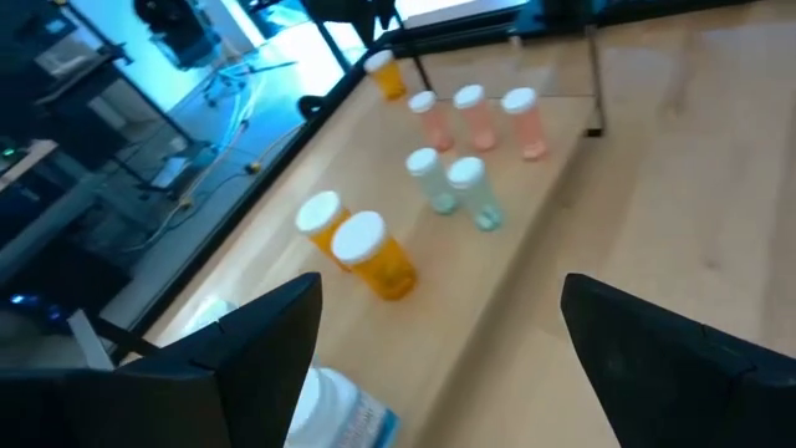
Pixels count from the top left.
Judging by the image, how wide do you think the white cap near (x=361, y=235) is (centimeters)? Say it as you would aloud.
Four centimetres
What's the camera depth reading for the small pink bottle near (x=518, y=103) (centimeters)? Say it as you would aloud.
Thirty-three centimetres
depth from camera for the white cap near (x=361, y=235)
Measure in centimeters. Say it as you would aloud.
Thirty centimetres
